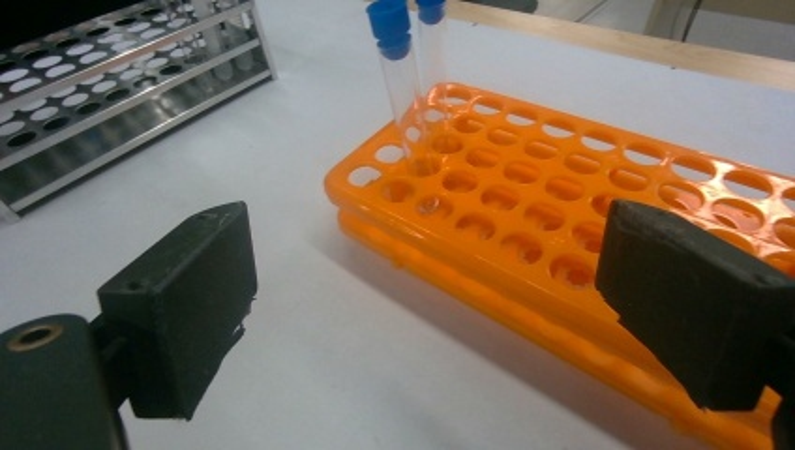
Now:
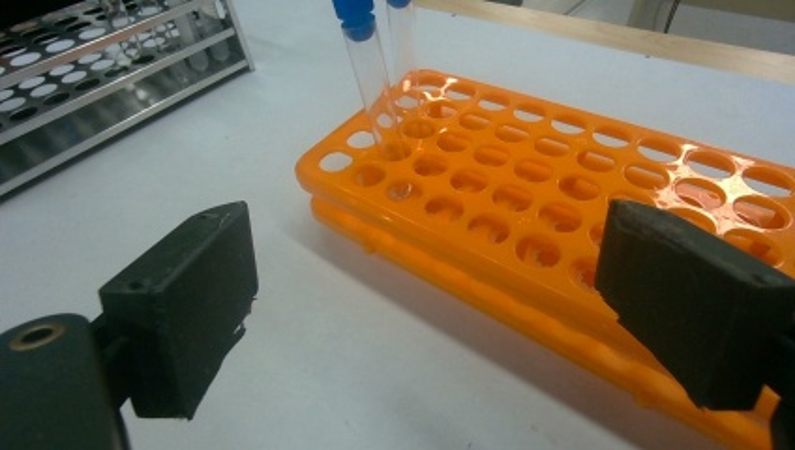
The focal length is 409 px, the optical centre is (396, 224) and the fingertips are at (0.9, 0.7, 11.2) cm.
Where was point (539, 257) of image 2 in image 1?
[568, 276]
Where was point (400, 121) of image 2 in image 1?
[428, 135]
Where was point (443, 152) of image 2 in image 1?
[472, 168]
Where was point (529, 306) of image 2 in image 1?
[560, 326]
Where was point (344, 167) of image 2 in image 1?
[372, 182]
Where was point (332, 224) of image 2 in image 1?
[360, 237]
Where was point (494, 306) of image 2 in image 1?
[522, 324]
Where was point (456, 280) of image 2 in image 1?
[484, 297]
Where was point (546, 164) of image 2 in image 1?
[577, 180]
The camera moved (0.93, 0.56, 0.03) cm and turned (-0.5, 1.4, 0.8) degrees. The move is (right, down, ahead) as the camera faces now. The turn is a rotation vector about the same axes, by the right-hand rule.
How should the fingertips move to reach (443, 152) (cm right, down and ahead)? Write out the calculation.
Same point in image 1: (472, 168)
Lens distortion: small
Without the rotation = (472, 168) rotated by (0.5, -1.4, -0.8) degrees = (461, 164)
Disparity in x = 461 - 443 = 18 px
Pixels from centre = 461 - 396 = 65 px
Depth = (focal length * move right - pixels from centre * move ahead) / disparity = (409 * 0.93 - 65 * 0.03) / 18 = (380.37 - 1.95) / 18 = 378.42 / 18 = 21.0 cm
Right of the camera = (x - centre x) * depth / focal length = (443 - 396) * 21.0 / 409 = 2.4 cm
Down from the camera = (y - centre y) * depth / focal length = (152 - 224) * 21.0 / 409 = -3.7 cm
From the fingertips = (right, down, depth) - fingertips = (2.4, -3.7, 21.0) - (0.9, 0.7, 11.2) = (1.5, -4.4, 9.8) cm
Between the fingers? no
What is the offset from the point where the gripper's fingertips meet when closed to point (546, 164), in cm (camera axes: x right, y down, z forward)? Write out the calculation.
Same point in image 1: (577, 180)
Lens distortion: small
Without the rotation = (577, 180) rotated by (0.5, -1.4, -0.8) degrees = (565, 174)
Disparity in x = 565 - 546 = 19 px
Pixels from centre = 565 - 396 = 169 px
Depth = (focal length * move right - pixels from centre * move ahead) / disparity = (409 * 0.93 - 169 * 0.03) / 19 = (380.37 - 5.07) / 19 = 375.3 / 19 = 19.8 cm
Right of the camera = (x - centre x) * depth / focal length = (546 - 396) * 19.8 / 409 = 7.3 cm
Down from the camera = (y - centre y) * depth / focal length = (164 - 224) * 19.8 / 409 = -2.9 cm
From the fingertips = (right, down, depth) - fingertips = (7.3, -2.9, 19.8) - (0.9, 0.7, 11.2) = (6.4, -3.6, 8.6) cm
Between the fingers? no
